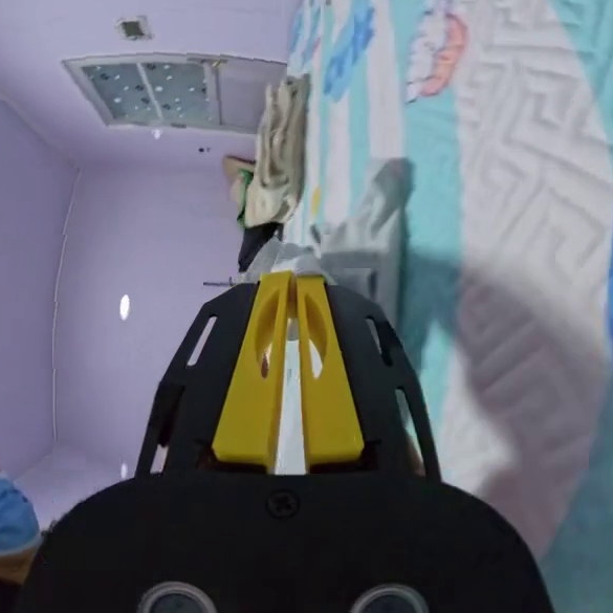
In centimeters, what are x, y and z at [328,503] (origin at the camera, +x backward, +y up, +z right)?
(-4.9, -3.7, 0.4)

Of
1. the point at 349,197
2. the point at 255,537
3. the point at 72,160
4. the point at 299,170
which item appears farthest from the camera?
the point at 72,160

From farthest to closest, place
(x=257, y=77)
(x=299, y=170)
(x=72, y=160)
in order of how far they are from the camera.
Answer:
(x=72, y=160) > (x=257, y=77) > (x=299, y=170)

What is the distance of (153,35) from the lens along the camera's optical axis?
39.66 inches

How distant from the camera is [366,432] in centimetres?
6.6

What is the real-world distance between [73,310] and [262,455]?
3.77 m

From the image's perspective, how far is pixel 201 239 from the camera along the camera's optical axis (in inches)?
116.25

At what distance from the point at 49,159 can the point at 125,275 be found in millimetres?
1525

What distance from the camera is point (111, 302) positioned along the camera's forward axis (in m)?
2.82

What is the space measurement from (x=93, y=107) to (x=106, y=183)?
1.27m

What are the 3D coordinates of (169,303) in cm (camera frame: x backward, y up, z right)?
(-294.2, 1.7, -146.6)

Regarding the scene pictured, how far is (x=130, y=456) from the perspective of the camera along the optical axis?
9.625 ft

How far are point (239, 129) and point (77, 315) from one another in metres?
2.70

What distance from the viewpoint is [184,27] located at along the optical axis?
0.99m

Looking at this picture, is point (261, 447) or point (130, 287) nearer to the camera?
point (261, 447)

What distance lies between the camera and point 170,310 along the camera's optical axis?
2.95 meters

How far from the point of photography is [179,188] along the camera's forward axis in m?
2.87

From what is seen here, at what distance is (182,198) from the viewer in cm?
288.4

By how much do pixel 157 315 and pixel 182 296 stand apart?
361mm

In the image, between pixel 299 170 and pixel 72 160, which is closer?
pixel 299 170

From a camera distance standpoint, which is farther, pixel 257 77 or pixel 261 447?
pixel 257 77

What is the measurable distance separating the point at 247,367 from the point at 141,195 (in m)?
3.48

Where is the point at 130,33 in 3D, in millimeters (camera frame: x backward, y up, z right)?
(-953, 1437, -931)
